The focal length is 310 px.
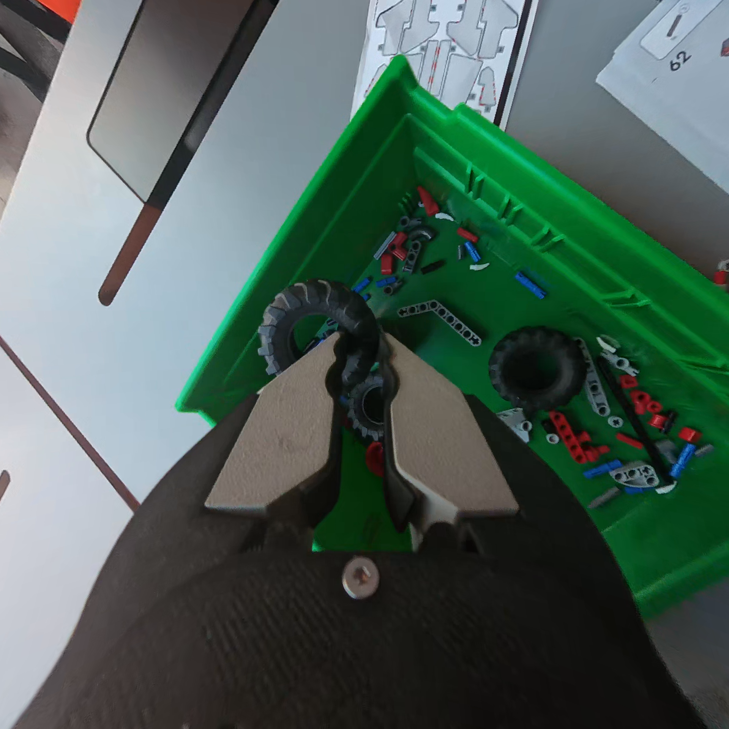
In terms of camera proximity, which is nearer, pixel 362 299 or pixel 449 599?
pixel 449 599

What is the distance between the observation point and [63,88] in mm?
298

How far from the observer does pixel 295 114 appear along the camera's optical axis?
24.1 centimetres

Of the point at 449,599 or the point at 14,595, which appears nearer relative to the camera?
the point at 449,599

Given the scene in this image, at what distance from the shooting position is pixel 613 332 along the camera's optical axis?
0.186 m

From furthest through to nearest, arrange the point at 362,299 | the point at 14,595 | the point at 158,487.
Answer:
the point at 14,595
the point at 362,299
the point at 158,487

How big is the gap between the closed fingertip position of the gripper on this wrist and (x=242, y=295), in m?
0.069

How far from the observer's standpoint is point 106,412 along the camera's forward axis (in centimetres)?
35.2

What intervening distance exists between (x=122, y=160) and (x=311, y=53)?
205 millimetres

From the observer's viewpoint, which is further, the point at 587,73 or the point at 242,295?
the point at 587,73

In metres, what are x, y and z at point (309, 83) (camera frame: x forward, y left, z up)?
(0.235, 0.042, 0.216)

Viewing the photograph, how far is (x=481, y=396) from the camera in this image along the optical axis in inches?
9.10

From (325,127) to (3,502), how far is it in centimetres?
65.3

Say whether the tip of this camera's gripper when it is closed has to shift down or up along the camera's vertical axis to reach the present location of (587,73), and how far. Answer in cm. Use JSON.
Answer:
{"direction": "up", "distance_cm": 16.4}

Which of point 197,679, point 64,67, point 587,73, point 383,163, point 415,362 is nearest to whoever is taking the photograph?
point 197,679

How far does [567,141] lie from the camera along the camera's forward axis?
196mm

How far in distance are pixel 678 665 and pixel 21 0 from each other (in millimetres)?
2222

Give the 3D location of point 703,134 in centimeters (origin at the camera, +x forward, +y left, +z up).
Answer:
(17.6, -19.5, 13.2)

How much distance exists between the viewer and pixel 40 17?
3.695 feet

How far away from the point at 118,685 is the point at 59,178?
46.3 centimetres

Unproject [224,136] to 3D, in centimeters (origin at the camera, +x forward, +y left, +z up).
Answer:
(26.0, 11.9, 19.4)

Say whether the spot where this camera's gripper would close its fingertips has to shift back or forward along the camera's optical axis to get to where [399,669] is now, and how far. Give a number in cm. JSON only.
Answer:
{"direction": "back", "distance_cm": 11.1}

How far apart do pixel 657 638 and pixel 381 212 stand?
36.5 cm

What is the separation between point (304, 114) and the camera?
0.239 m

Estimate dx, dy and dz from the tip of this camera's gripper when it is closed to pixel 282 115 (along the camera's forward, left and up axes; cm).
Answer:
(9.2, 6.5, 18.4)

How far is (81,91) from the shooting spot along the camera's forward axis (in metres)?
0.293

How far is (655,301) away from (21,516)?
0.719m
